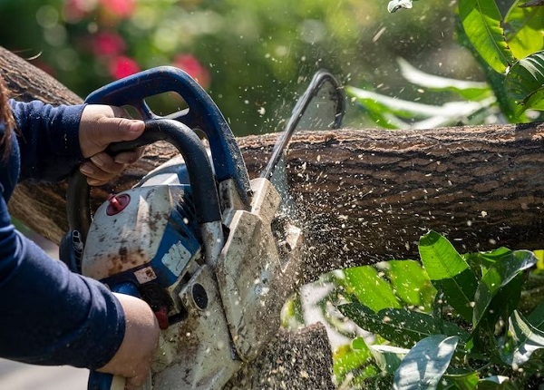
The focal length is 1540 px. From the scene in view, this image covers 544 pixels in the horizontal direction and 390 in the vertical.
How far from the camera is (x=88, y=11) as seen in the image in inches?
380

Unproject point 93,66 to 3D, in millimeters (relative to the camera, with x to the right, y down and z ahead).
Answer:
(-1108, -798, 9586)

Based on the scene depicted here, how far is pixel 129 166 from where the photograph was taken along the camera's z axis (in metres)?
4.93

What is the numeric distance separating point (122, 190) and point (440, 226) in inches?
43.3

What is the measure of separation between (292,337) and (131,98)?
731mm

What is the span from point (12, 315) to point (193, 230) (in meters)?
0.83

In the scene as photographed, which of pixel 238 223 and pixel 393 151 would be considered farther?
pixel 393 151

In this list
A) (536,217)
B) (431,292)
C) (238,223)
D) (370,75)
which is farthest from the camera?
(370,75)

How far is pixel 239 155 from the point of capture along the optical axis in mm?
3832

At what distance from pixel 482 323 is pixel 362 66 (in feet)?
19.8

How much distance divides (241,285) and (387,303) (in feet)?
4.68

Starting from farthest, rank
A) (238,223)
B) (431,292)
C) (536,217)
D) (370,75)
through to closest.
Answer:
(370,75)
(431,292)
(536,217)
(238,223)

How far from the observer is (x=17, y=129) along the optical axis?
12.4 feet

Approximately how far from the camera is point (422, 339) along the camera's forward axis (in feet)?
12.6

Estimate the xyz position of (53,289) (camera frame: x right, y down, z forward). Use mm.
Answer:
(-394, 170, 2771)

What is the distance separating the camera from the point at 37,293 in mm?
2752

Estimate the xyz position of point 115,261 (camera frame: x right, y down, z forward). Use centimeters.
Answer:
(-33, 14, 325)

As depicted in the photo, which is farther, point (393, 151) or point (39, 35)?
point (39, 35)

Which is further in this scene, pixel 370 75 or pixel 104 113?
pixel 370 75

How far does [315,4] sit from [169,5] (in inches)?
37.6

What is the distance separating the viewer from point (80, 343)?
2854mm

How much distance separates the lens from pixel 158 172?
4008 mm

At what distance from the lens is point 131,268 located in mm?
3234
